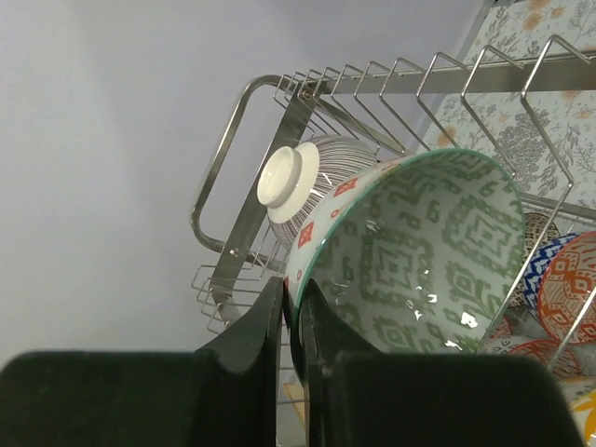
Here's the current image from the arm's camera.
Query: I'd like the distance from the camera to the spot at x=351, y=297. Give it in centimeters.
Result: It's roughly 17.8 centimeters from the lens.
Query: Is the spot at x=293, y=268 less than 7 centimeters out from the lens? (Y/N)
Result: N
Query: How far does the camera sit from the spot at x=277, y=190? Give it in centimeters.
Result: I'd estimate 27.4 centimeters.
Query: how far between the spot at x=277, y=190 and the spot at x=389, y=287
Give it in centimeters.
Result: Straight line: 12.5 centimeters.
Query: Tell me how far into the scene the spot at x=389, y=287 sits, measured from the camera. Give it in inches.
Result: It's 7.2 inches away.
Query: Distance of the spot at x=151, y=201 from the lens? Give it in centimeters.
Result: Close to 59.0 centimeters.
